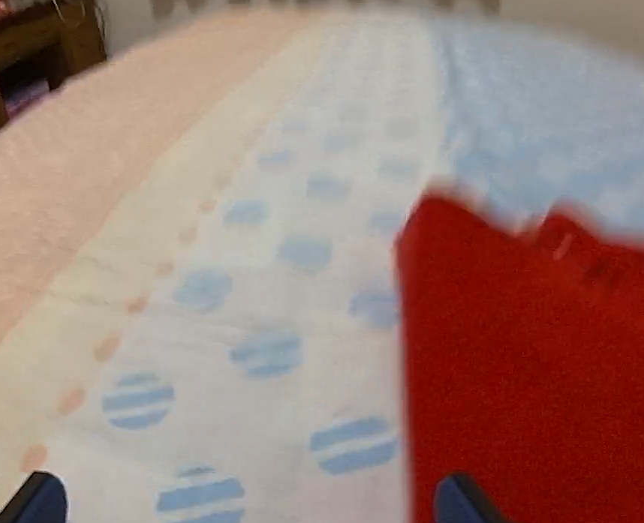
Query: Does the gap between the lens and pixel [170, 97] exceed 800 mm? Write 1 for yes and 0 for no.
Result: 0
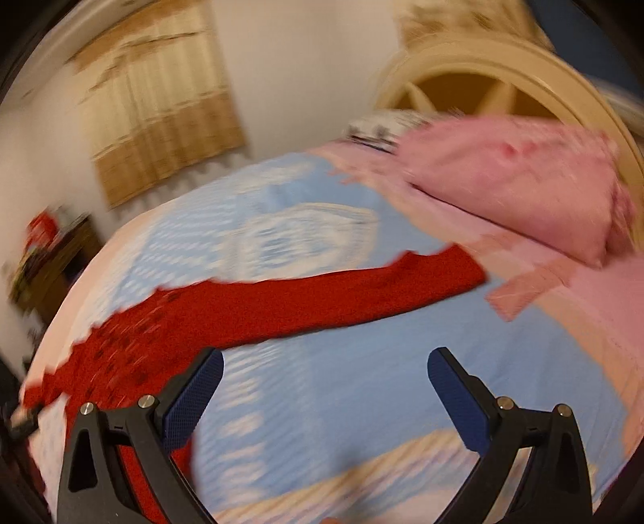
Query: Does the gap between the lens and pixel [419, 239] exceed 760 mm? Write 1 for yes and 0 for no.
Result: 0
